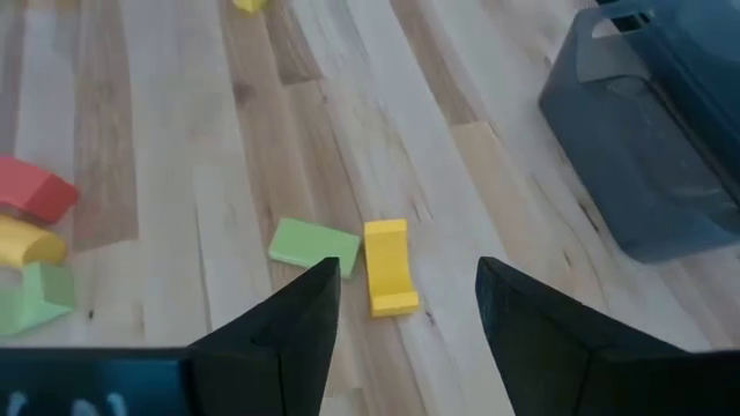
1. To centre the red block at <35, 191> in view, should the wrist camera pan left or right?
Left.
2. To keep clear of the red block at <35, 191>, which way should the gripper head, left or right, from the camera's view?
Right.
